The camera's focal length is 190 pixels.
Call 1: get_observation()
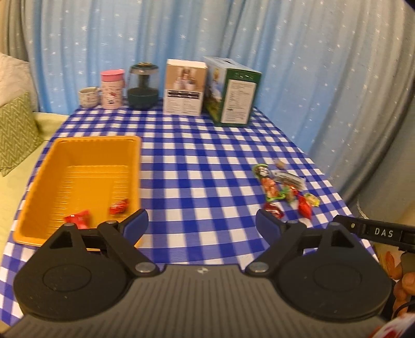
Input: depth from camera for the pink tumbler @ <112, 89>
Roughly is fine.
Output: Its depth is about 62 centimeters.
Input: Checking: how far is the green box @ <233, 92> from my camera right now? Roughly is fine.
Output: Around 59 centimeters.
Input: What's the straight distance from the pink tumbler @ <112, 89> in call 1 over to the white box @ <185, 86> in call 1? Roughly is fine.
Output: It's about 27 centimeters.
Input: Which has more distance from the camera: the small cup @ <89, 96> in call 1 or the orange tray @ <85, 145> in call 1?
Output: I think the small cup.
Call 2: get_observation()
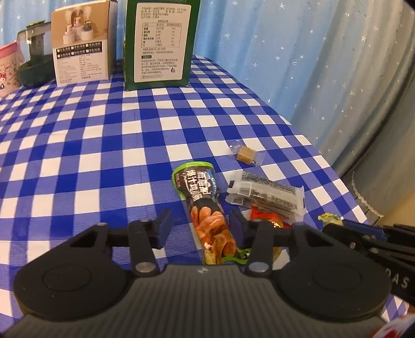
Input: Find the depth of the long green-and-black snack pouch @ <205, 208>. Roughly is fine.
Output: It's roughly 17 centimeters from the lens.
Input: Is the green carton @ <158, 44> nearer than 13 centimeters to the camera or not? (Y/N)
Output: N
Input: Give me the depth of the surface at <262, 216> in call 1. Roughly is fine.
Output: It's 12 centimeters away.
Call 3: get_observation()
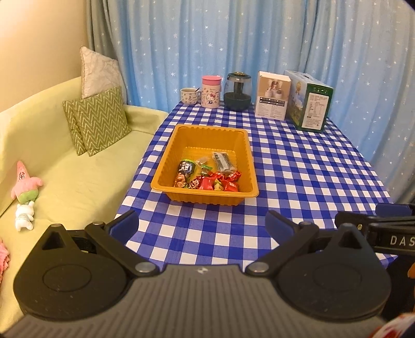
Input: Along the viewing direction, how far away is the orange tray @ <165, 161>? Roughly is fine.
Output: I'd estimate 45 centimeters.
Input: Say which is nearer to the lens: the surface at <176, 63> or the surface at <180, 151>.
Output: That's the surface at <180, 151>.
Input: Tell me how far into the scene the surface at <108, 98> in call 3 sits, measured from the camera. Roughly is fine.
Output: Maybe 114 centimeters.
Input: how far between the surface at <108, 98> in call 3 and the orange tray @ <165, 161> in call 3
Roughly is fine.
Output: I'd say 98 centimeters.
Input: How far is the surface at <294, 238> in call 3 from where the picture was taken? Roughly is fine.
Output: About 7 centimeters.
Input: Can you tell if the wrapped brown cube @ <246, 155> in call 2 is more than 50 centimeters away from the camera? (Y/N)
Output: N
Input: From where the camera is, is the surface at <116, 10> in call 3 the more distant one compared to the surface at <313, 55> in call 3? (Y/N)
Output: Y
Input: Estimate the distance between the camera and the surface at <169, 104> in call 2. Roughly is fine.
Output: Estimated at 31 centimeters.
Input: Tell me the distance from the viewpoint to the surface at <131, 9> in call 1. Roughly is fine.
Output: Close to 66 centimeters.
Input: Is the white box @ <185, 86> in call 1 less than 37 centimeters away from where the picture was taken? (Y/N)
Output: N
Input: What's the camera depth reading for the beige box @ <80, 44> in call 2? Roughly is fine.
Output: Depth: 29 centimeters.
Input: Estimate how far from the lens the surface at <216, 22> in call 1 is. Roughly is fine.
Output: 67 centimeters, roughly.
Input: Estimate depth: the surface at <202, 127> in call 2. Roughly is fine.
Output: Close to 28 centimeters.
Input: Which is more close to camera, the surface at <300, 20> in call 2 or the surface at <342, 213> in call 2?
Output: Going with the surface at <342, 213> in call 2.
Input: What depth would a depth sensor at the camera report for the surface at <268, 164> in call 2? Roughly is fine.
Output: Around 25 centimeters.
